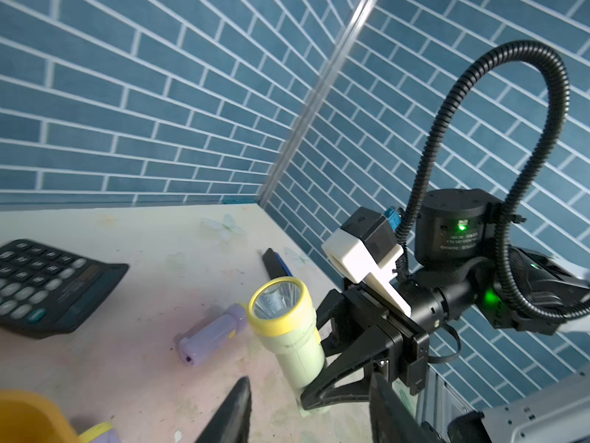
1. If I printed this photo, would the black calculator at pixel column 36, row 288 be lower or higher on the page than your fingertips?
higher
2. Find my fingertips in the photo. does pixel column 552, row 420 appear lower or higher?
lower
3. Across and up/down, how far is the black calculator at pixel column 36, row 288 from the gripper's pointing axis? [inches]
13.0 inches to the left; 3.8 inches down
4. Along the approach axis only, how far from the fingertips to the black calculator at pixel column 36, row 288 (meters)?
0.179 meters
